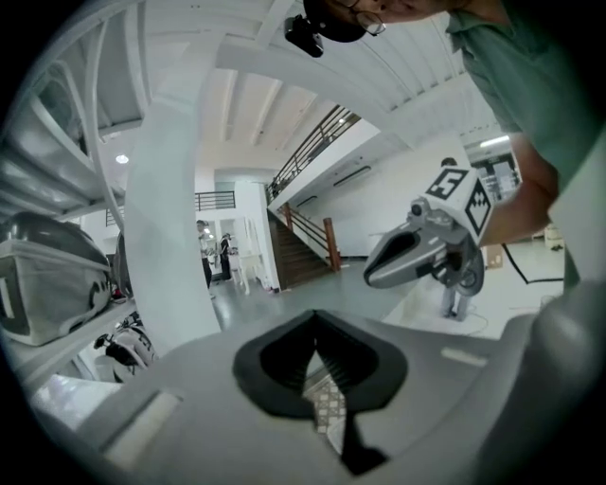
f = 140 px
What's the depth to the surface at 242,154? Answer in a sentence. The depth is 15.0 ft.
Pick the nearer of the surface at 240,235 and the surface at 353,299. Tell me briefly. Closer: the surface at 353,299
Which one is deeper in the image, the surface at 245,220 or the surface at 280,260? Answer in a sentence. The surface at 245,220 is the more distant one.
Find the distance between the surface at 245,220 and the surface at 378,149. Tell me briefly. Looks like 10.7 ft.
